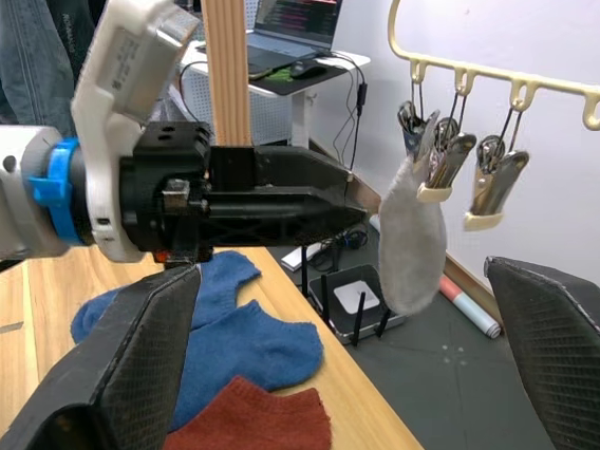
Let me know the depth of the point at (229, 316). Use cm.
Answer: 37.9
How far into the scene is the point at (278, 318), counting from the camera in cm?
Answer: 38.6
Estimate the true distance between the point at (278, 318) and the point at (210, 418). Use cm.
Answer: 11.0
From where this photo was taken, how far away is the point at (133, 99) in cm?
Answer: 15.6
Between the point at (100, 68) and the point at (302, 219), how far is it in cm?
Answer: 9.4
